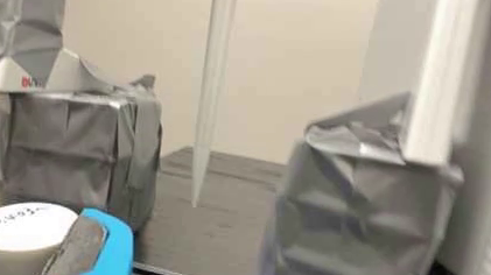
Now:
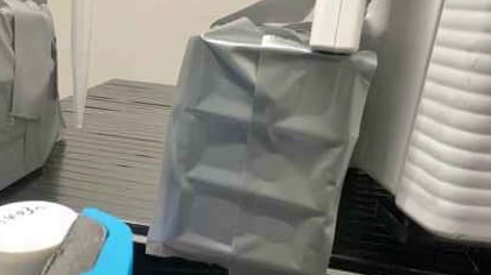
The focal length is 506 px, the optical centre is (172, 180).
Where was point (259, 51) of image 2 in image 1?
[357, 158]
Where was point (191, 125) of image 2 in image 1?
[291, 212]
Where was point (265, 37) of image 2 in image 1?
[362, 145]
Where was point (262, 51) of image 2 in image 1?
[360, 159]
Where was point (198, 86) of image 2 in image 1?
[300, 181]
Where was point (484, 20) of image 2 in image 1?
out of view
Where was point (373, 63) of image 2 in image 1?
[460, 178]
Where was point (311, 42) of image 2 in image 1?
[405, 155]
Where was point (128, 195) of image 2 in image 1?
[217, 262]
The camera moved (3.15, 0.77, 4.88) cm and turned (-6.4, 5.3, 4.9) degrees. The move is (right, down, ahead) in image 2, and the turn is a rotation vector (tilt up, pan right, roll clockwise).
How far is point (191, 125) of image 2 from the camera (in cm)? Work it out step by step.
In image 1: (291, 212)
Lens distortion: small
Without the rotation = (291, 212) rotated by (6.4, -5.3, -4.9) degrees = (242, 147)
Parallax in x = 242 - 191 = 51 px
Pixels from centre = 242 - 172 = 70 px
Depth = (focal length * move right - pixels from centre * move ahead) / parallax = (506 * 3.15 - 70 * 4.88) / 51 = (1593.9 - 341.6) / 51 = 1252.3 / 51 = 24.6 cm
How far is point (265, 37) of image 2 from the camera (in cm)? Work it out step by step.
In image 1: (362, 145)
Lens distortion: small
Without the rotation = (362, 145) rotated by (6.4, -5.3, -4.9) degrees = (307, 75)
Parallax in x = 307 - 265 = 42 px
Pixels from centre = 307 - 172 = 135 px
Depth = (focal length * move right - pixels from centre * move ahead) / parallax = (506 * 3.15 - 135 * 4.88) / 42 = (1593.9 - 658.8) / 42 = 935.1 / 42 = 22.3 cm
